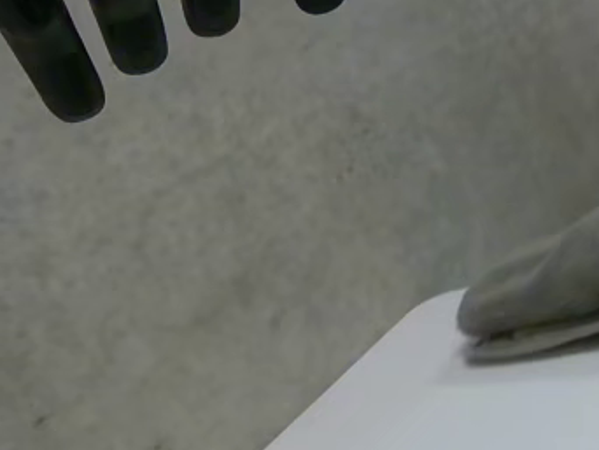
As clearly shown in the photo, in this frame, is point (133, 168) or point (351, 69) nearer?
point (133, 168)

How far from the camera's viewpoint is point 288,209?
86.0cm

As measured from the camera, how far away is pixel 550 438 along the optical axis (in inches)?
18.46

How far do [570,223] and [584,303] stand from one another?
2.523ft

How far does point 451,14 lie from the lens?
118.1 centimetres

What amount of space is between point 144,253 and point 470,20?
30.68 inches

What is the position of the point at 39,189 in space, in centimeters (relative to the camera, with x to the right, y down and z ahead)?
(-24.8, -3.3, 67.5)

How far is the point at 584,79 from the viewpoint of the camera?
1449 mm

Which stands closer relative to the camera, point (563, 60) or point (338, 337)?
point (338, 337)

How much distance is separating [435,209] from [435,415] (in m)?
0.48

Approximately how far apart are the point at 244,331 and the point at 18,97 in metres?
0.33

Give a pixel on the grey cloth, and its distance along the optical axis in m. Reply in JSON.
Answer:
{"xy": [575, 288], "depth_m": 0.563}

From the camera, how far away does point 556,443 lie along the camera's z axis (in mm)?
461

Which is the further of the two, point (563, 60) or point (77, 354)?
point (563, 60)

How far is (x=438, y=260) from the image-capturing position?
1014 millimetres

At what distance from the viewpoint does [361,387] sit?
2.513ft

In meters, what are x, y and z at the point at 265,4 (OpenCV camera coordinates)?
(-0.044, -0.287, 0.920)

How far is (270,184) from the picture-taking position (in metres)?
0.85
